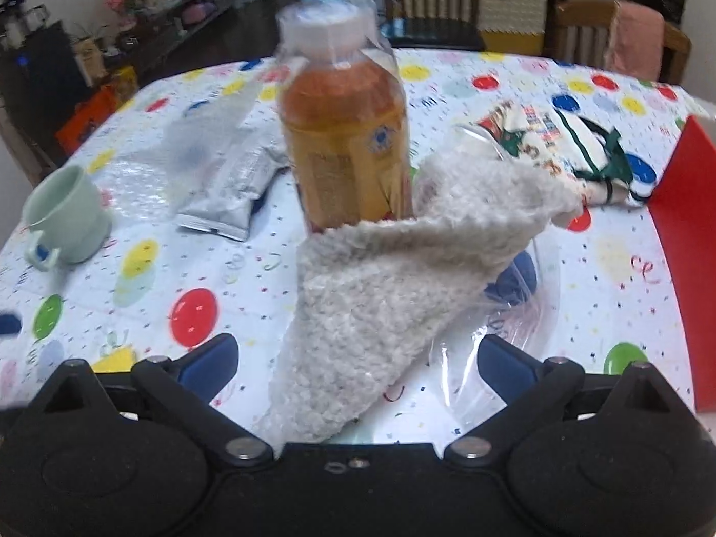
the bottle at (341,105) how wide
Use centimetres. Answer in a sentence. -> Width-wise, the bottle at (341,105) comes in at 5.9 centimetres.
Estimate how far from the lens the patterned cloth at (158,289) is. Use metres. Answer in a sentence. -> The patterned cloth at (158,289) appears at a camera distance of 0.284 metres.
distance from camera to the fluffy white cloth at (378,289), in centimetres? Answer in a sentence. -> Seen from the camera, the fluffy white cloth at (378,289) lies at a depth of 19.8 centimetres.
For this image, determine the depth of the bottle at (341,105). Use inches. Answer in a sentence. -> In this image, the depth of the bottle at (341,105) is roughly 6.1 inches.
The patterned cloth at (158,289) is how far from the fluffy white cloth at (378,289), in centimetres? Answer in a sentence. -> The fluffy white cloth at (378,289) and the patterned cloth at (158,289) sit about 19.6 centimetres from each other.
